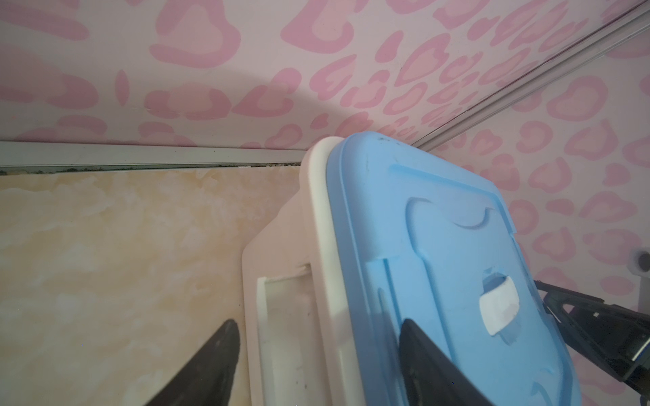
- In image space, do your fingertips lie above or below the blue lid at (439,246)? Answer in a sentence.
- In the 2D image, the fingertips are below the blue lid at (439,246).
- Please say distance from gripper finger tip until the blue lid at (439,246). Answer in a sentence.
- I'd put it at 0.10 m.
